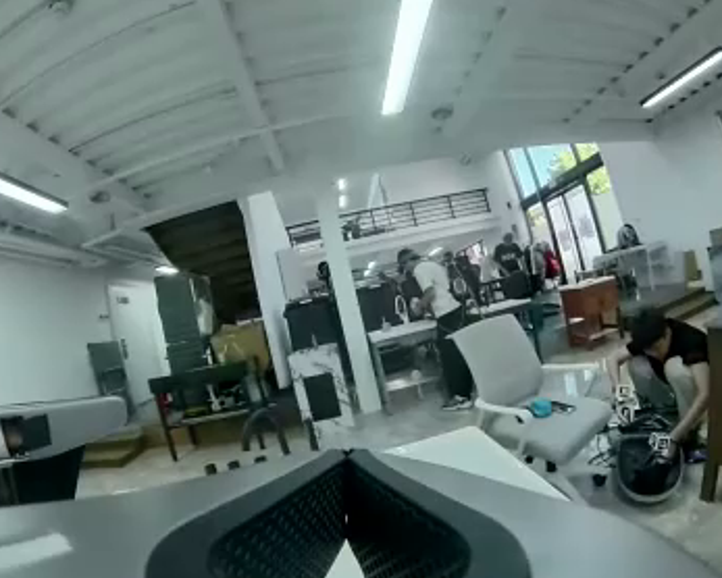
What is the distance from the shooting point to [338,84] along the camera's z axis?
7.448 feet

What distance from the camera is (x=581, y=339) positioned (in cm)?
326.4

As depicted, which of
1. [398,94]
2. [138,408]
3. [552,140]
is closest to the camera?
[398,94]

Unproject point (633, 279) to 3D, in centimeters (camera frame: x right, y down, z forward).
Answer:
(449.9, -19.0, 429.6)

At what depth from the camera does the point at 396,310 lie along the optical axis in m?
3.430

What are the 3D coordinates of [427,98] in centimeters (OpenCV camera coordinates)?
(63.7, -180.9, 272.3)

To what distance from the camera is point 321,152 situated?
10.803 ft

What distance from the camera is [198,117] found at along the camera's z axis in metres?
2.206

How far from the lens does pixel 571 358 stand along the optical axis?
301.5cm

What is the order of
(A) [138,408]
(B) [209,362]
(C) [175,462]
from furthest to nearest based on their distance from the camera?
(A) [138,408] > (B) [209,362] > (C) [175,462]

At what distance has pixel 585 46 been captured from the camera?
6.776 feet

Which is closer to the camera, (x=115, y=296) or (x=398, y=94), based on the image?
(x=398, y=94)

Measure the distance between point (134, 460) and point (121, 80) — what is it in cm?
348.9

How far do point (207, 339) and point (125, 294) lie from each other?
2590 millimetres

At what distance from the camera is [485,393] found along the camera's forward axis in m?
1.296

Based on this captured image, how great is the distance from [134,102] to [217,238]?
2.319 m

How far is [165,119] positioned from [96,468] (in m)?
3.535

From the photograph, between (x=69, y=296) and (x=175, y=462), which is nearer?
(x=175, y=462)

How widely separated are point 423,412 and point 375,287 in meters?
1.438

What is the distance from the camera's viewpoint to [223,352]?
3041 millimetres

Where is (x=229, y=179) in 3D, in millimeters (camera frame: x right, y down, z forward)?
(-1399, -1184, 3143)

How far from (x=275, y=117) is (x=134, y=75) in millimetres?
1204

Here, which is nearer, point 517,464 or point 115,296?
point 517,464
